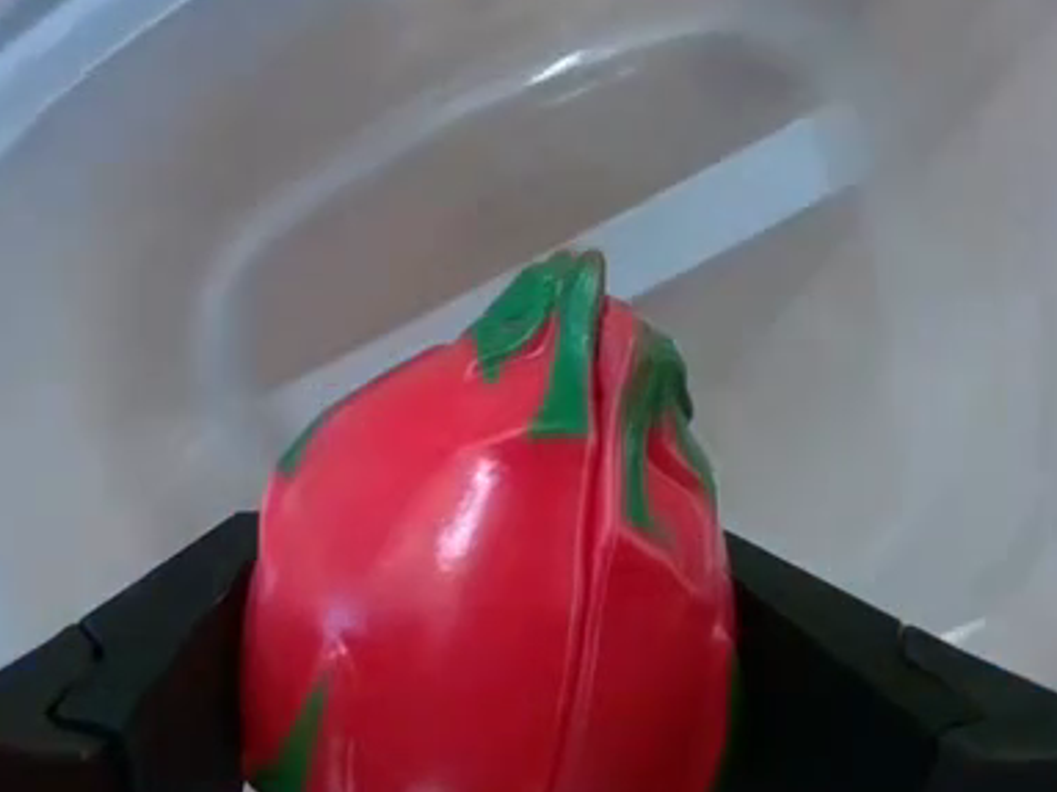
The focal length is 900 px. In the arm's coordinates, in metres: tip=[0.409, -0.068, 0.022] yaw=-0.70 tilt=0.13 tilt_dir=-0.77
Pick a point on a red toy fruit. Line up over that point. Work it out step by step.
Red toy fruit: pixel (492, 622)
Where the gripper would land: (478, 558)
Error right in the picture ≈ -0.007 m
Error up in the picture ≈ 0.015 m (measured in the arm's xy plane; from this camera angle, the point appears below the landing spot)
Picture right, in the arm's axes = (cos(yaw), sin(yaw)) = (cos(-0.70), sin(-0.70)) = (0.765, -0.644)
Picture up, in the arm's axes = (-sin(yaw), cos(yaw)) = (0.644, 0.765)
Move = error right * picture right + error up * picture up = -0.007 * (0.765, -0.644) + 0.015 * (0.644, 0.765) = (0.004, 0.016) m
Goal = tip + move = (0.409, -0.068) + (0.004, 0.016) = (0.413, -0.052) m
Length of the move = sqrt(0.004^2 + 0.016^2) = 0.016 m
Lined up before moving (within 0.02 m)? 0.016 < 0.02, so yes
